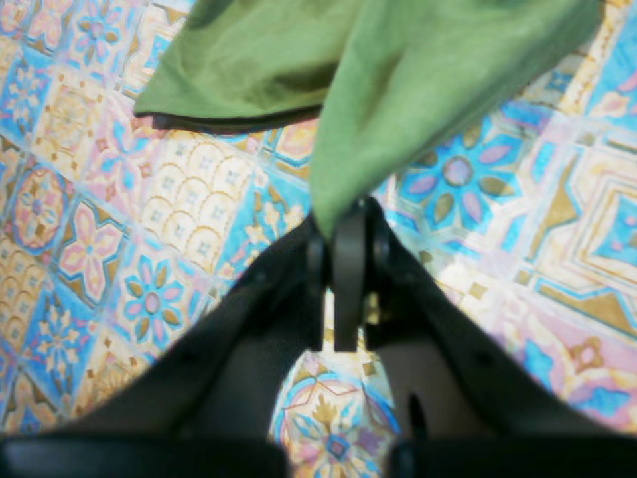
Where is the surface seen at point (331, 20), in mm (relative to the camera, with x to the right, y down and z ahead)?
(9, -138, 229)

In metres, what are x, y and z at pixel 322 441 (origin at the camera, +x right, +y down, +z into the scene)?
(0.003, 0.126, 0.222)

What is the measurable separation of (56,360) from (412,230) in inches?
13.78

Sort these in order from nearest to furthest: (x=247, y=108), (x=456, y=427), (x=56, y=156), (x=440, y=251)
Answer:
(x=456, y=427), (x=440, y=251), (x=247, y=108), (x=56, y=156)

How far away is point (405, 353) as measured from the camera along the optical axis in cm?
8.1

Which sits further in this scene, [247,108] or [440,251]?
[247,108]

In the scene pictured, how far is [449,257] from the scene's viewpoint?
0.656ft

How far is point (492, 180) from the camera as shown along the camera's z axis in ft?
0.632

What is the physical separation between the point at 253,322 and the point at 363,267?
33 mm

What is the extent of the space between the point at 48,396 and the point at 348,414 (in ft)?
1.006

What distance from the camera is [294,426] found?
0.759 ft

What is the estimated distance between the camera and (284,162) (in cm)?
25.3

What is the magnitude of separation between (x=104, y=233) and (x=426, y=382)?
1.098 feet

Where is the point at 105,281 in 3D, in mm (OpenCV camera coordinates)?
(-184, 37, 326)

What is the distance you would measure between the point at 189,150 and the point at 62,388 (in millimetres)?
251

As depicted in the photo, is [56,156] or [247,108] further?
[56,156]

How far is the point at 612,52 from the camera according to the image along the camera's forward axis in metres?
0.170

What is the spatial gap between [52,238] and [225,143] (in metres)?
0.217

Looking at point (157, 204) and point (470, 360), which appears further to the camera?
point (157, 204)

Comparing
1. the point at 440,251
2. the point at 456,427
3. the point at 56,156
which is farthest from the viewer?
the point at 56,156

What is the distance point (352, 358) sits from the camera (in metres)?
0.220

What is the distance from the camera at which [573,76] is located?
0.178 metres

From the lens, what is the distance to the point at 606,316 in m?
0.163
